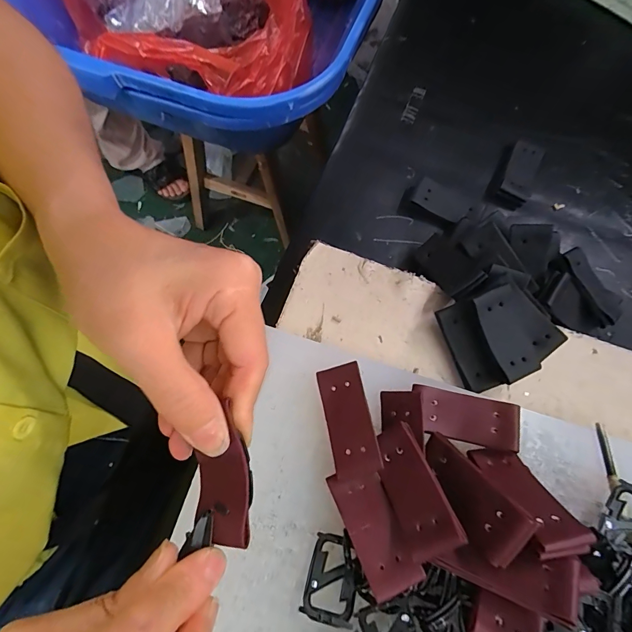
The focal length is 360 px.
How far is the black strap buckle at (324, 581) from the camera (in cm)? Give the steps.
Edges: (335, 534), (324, 624)
Actual size: about 4.9 cm
Apparent size = sqrt((335 - 324)^2 + (624 - 534)^2) = 91 px
Depth = focal length * actual size / apparent size = 360 * 4.9 / 91 = 19.4 cm
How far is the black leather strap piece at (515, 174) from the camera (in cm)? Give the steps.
Edges: (530, 142), (502, 207)
Actual size: about 6.4 cm
Apparent size = sqrt((530 - 502)^2 + (207 - 142)^2) = 71 px
Depth = focal length * actual size / apparent size = 360 * 6.4 / 71 = 32.5 cm
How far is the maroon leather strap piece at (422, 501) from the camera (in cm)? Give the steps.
Edges: (383, 430), (445, 553)
Actual size: about 7.4 cm
Apparent size = sqrt((445 - 383)^2 + (553 - 430)^2) = 138 px
Depth = focal length * actual size / apparent size = 360 * 7.4 / 138 = 19.3 cm
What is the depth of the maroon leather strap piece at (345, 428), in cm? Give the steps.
Edges: (336, 366), (360, 478)
Actual size: about 6.7 cm
Apparent size = sqrt((360 - 336)^2 + (478 - 366)^2) = 115 px
Depth = focal length * actual size / apparent size = 360 * 6.7 / 115 = 21.0 cm
